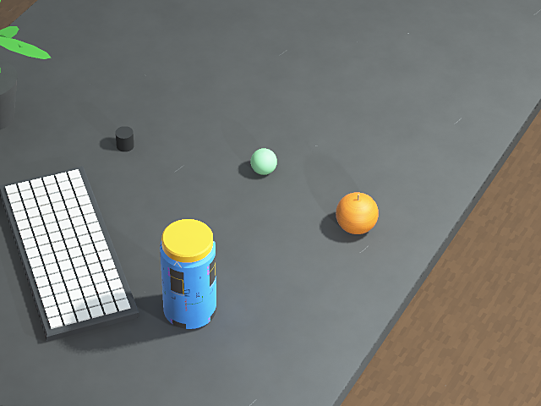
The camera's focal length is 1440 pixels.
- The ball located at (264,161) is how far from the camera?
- Roughly 2.15 meters from the viewpoint.
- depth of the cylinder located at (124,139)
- 2.19 meters or so.
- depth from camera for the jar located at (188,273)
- Its depth is about 1.88 meters.
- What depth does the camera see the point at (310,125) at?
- The camera is 2.26 meters from the point at (310,125).
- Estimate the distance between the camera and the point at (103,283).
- It's about 2.01 meters away.
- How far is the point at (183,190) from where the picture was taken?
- About 2.16 meters.
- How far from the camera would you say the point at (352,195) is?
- About 2.08 meters from the camera.
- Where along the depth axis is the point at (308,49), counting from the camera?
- 2.39 meters.
